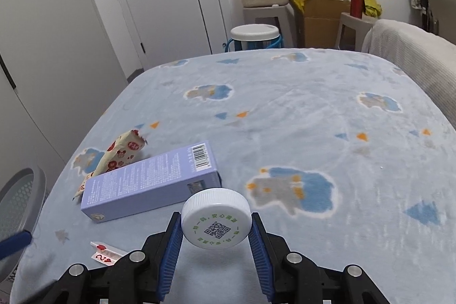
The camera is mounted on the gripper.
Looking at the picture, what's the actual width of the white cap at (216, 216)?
3.7 cm
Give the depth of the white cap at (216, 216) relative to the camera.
10.4 cm
